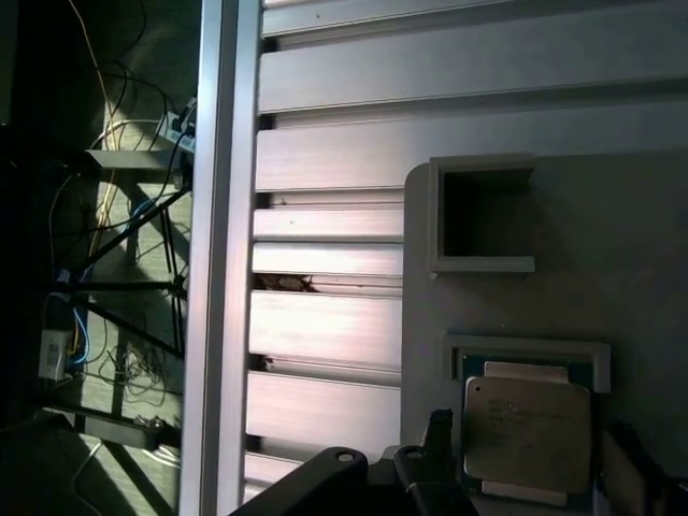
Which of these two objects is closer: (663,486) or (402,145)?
(663,486)

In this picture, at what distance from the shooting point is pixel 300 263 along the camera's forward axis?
21.4cm

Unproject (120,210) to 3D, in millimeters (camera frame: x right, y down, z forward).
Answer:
(-611, -149, 1163)

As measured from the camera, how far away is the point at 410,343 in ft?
0.583

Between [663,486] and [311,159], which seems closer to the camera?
[663,486]

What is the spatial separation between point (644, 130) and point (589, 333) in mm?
88

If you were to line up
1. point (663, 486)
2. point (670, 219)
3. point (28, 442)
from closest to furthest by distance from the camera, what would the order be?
point (663, 486), point (670, 219), point (28, 442)

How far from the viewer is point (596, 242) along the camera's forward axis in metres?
0.171

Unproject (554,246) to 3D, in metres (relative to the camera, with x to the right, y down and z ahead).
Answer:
(0.086, -0.007, 0.173)

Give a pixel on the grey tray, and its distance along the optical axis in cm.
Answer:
[645, 214], 16.9 cm

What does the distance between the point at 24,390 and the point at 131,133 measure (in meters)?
0.796

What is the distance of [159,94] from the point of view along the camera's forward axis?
1.155m

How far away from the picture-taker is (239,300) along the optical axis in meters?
0.229

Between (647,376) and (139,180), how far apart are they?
4.037 feet

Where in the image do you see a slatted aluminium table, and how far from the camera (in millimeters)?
[321, 214], 212 millimeters

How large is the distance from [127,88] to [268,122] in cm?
117.3

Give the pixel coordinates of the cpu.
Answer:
(527, 434)

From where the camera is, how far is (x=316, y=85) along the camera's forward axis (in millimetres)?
207

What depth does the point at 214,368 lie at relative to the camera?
0.226 meters

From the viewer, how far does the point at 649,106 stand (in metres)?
0.174
